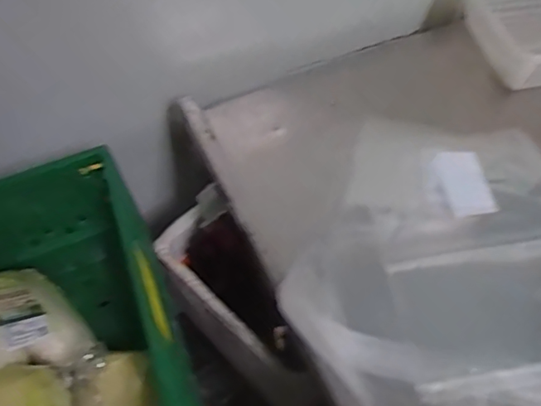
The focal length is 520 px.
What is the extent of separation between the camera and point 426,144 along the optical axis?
28.19 inches

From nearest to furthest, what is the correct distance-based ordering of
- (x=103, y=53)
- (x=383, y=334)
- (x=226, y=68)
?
1. (x=383, y=334)
2. (x=103, y=53)
3. (x=226, y=68)

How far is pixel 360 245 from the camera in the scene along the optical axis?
2.053 ft

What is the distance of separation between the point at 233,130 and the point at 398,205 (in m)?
0.249

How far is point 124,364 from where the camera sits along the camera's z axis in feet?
2.066

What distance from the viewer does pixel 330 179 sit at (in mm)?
676

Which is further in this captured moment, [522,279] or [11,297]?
[11,297]

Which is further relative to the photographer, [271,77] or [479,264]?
[271,77]

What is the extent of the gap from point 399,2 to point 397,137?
10.69 inches

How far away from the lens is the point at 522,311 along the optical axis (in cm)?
57.6

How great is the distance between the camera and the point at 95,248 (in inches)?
31.06

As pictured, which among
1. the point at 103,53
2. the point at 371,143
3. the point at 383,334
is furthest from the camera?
the point at 371,143

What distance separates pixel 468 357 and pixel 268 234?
25.7 centimetres

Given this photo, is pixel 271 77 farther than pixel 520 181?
Yes

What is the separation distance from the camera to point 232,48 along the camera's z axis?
76.6cm

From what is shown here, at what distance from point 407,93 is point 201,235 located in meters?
0.380

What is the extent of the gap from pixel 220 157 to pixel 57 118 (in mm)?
234

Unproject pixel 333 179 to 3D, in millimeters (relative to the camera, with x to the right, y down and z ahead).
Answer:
(83, -31, 675)

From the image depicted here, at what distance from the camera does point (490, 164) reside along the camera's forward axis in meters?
0.681

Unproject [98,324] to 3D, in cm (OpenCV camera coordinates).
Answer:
(-24.6, 17.3, 76.9)

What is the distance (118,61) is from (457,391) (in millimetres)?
555

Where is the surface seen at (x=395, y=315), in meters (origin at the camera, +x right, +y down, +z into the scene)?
(0.143, 0.127, 0.588)

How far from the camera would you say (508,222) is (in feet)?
2.075
